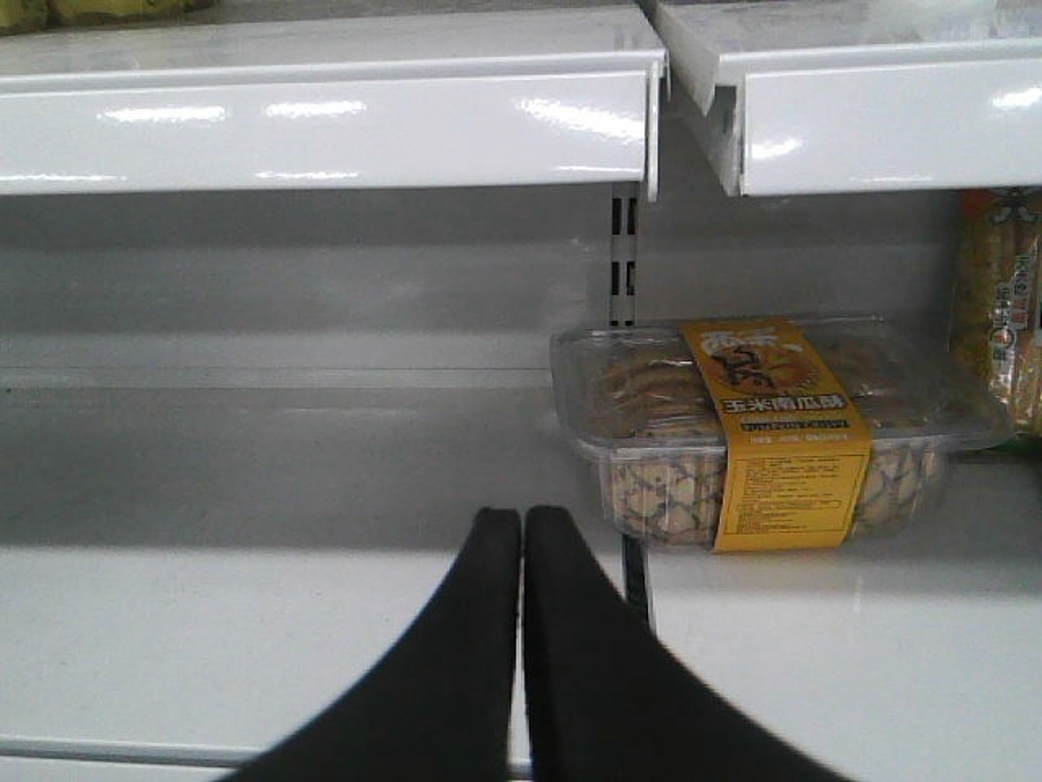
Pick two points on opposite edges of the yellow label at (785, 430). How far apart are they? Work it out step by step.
Physical span ≈ 7.1 cm
Endpoints: (726, 439), (860, 419)
Span in pixels = √((860 - 726)² + (439 - 419)²) = 135 px
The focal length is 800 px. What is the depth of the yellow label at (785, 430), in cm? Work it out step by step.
Distance from the camera = focal length · physical span / span in pixels = 800 · 7.1 / 135 = 42.1 cm
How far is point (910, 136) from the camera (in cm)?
18.5
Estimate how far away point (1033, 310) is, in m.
0.499
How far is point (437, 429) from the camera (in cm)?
60.1
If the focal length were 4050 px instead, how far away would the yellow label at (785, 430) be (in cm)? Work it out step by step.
Distance from the camera = focal length · physical span / span in pixels = 4050 · 7.1 / 135 = 213.0 cm
